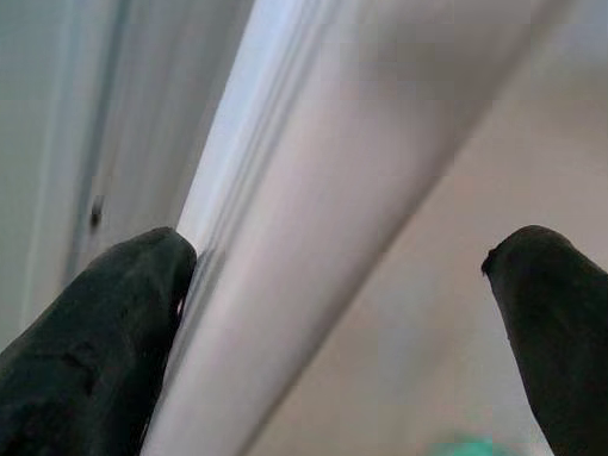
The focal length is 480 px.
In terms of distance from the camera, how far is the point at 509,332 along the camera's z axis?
0.311ft

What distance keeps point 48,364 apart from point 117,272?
18mm

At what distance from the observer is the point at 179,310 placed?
0.090 metres

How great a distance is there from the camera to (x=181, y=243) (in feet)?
0.288

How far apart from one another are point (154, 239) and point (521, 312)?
68mm

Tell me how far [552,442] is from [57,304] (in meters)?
0.081

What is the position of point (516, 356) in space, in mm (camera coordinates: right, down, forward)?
(41, 25, 93)

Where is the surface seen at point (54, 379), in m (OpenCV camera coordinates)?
(-0.030, 0.018, 0.057)

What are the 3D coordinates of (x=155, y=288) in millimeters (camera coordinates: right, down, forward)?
(-25, 10, 81)

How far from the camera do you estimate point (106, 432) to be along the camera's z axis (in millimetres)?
63

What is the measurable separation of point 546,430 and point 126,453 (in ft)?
0.222

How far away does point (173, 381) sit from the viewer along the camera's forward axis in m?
0.098

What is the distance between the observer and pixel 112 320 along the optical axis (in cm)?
6.7

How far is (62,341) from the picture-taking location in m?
0.061

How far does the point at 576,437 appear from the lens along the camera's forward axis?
2.93 inches

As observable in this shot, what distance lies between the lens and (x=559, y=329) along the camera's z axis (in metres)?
0.078
